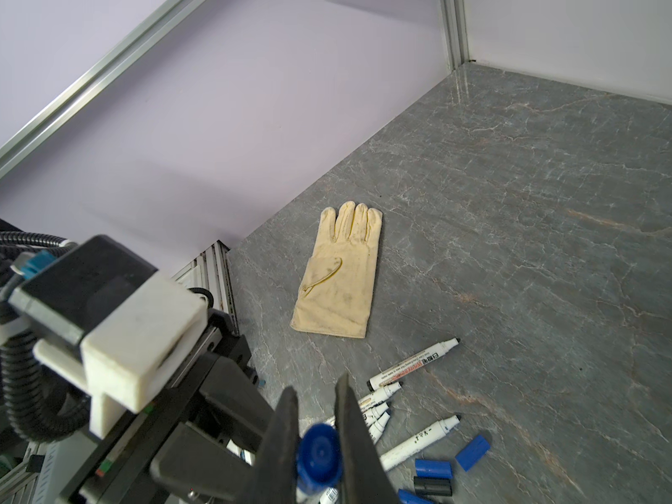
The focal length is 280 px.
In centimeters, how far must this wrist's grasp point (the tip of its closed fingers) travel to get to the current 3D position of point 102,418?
8.3

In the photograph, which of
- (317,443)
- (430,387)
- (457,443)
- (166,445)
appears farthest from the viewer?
(430,387)

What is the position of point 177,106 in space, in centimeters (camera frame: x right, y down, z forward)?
(-30.2, -25.9, 50.7)

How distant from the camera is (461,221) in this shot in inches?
17.43

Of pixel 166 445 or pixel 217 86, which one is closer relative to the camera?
pixel 166 445

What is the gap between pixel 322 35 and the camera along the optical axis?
1.770 feet

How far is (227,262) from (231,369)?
1.771 ft

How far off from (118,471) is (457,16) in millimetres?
829

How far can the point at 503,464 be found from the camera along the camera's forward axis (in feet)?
0.943

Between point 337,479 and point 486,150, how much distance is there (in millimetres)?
537

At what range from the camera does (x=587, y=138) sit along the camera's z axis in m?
0.425

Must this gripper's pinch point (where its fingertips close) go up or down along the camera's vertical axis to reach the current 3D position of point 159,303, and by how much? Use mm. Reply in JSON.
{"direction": "up", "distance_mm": 32}

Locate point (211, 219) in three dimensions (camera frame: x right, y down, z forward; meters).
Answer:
(-0.302, -0.076, 0.663)

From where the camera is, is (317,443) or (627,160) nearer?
(317,443)

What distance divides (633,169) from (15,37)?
859 mm

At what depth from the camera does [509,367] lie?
0.325 metres

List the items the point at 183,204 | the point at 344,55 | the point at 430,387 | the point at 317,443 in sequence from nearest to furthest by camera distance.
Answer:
the point at 317,443 < the point at 430,387 < the point at 344,55 < the point at 183,204

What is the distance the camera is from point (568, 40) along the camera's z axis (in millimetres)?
474

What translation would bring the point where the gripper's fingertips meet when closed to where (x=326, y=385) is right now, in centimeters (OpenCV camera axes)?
(-0.6, 12.6, 30.3)

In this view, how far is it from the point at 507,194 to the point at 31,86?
2.461ft

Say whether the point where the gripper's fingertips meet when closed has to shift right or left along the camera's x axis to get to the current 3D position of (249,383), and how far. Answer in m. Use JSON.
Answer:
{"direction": "left", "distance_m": 0.038}

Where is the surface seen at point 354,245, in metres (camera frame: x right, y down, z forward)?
(0.031, -0.011, 0.495)

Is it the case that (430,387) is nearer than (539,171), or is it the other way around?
(430,387)

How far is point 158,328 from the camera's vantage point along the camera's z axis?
84mm

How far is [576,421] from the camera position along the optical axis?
0.928 ft

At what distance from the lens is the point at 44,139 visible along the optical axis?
433mm

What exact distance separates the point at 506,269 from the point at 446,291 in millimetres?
76
